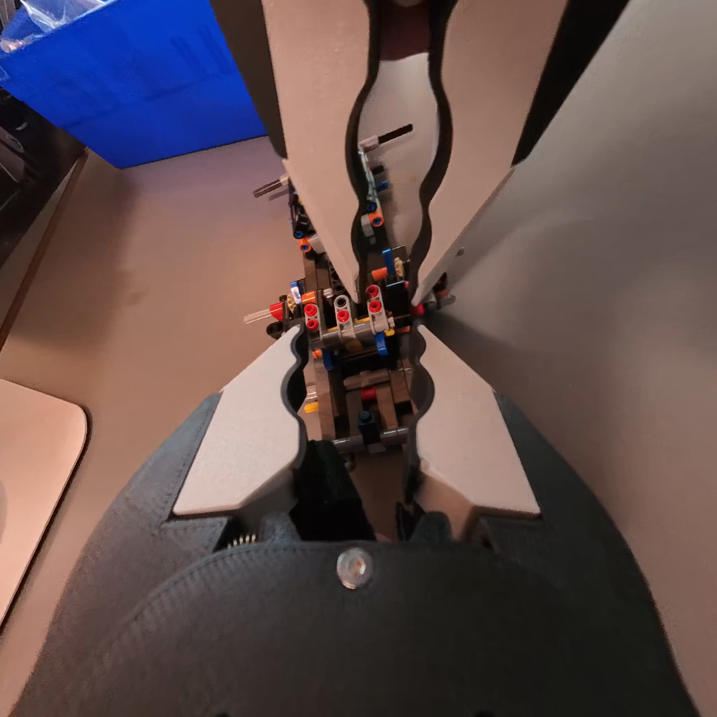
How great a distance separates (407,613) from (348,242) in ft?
0.339

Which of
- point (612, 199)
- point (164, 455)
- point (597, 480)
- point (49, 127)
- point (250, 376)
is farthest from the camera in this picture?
point (49, 127)

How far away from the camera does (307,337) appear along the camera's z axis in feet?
0.462

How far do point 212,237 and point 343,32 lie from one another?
0.213 m

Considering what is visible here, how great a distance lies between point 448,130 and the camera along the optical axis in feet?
0.278

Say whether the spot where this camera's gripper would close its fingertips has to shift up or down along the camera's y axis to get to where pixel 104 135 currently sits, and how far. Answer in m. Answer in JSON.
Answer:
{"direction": "up", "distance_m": 0.198}

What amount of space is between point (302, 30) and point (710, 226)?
0.188 meters

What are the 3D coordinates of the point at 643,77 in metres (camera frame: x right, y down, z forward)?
(0.163, -0.160, 0.172)

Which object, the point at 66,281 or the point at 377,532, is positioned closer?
the point at 377,532

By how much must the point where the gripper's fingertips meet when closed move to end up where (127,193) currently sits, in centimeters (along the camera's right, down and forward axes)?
(-24.0, -15.5, 16.0)

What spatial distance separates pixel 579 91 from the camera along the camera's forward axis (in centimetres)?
18.2

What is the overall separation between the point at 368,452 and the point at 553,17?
15.5cm

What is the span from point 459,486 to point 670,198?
0.187 m

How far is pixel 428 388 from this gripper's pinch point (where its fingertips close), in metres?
0.065

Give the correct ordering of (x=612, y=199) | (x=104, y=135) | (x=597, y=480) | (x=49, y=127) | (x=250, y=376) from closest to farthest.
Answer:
1. (x=250, y=376)
2. (x=597, y=480)
3. (x=612, y=199)
4. (x=104, y=135)
5. (x=49, y=127)

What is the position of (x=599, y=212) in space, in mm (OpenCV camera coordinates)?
(125, -76, 156)

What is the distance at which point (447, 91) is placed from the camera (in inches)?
3.00

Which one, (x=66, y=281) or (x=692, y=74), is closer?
(x=692, y=74)

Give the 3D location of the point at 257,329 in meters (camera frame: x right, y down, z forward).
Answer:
(-0.068, -0.020, 0.202)

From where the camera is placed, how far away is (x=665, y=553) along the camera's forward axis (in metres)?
0.109

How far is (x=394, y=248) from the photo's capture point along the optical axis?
189 mm

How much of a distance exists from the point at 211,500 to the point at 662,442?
0.529ft

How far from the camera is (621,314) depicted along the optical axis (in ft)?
0.452

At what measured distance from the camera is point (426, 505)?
0.072m

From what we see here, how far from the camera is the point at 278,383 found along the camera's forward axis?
0.313 ft

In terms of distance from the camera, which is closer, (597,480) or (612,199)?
(597,480)

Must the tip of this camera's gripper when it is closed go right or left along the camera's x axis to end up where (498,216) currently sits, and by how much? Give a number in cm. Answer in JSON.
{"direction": "right", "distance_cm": 8.0}
